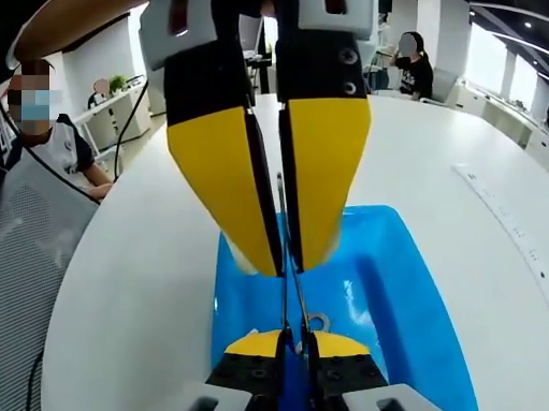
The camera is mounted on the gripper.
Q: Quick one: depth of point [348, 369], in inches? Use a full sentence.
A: The distance between the lens and point [348, 369] is 2.5 inches.
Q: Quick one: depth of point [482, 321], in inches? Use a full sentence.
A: The distance between the lens and point [482, 321] is 4.3 inches.
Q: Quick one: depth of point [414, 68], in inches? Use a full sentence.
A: The distance between the lens and point [414, 68] is 57.5 inches.
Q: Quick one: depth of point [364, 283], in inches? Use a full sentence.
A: The distance between the lens and point [364, 283] is 6.2 inches.
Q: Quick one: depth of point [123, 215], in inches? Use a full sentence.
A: The distance between the lens and point [123, 215] is 10.1 inches.
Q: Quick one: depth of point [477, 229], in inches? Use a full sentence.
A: The distance between the lens and point [477, 229] is 7.3 inches.
